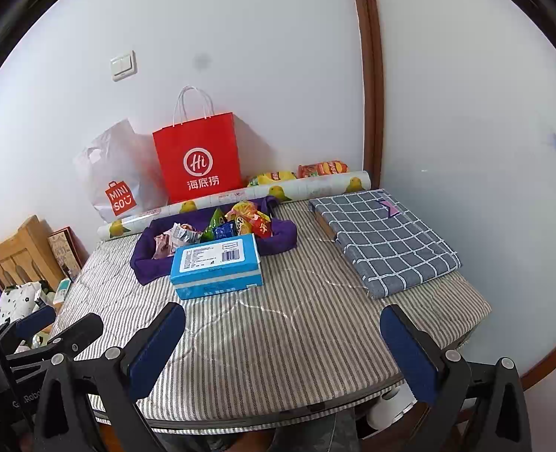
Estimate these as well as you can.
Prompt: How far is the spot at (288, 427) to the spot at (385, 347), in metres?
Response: I get 0.215 metres.

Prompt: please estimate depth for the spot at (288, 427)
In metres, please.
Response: Maybe 0.273 metres.

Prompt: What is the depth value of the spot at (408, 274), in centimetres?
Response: It's 33.9 centimetres away.

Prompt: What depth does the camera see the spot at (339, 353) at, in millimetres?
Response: I'd say 266 millimetres.

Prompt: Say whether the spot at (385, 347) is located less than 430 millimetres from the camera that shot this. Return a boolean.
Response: True

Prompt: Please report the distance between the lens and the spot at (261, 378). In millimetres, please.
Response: Roughly 244 millimetres from the viewpoint.

